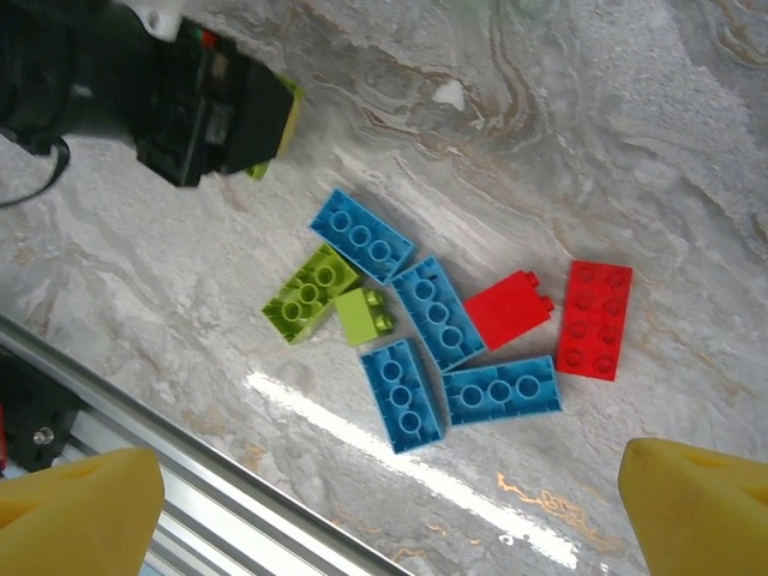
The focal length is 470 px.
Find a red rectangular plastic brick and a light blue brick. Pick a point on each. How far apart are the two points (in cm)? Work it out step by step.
Red rectangular plastic brick: at (598, 287), depth ≈ 25.9 cm
Light blue brick: at (425, 291), depth ≈ 28.4 cm
Offset in the image plane ≈ 9.4 cm
Depth offset = 28.4 − 25.9 = 2.5 cm
Distance = √(offset in the image plane² + depth offset²) = √(9.4² + 2.5²) = 9.7 cm
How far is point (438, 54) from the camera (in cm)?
30.7
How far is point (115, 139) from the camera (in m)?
0.207
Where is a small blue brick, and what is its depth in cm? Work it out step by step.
Pixel: (379, 251)
Opposite edges: (347, 258), (377, 218)
Size in the image = √((377 − 347)² + (258 − 218)²) = 50 px
Actual size ≈ 3.2 cm
Depth = focal length × actual size / size in the image = 470 × 3.2 / 50 = 30.1 cm
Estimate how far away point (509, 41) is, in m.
0.296
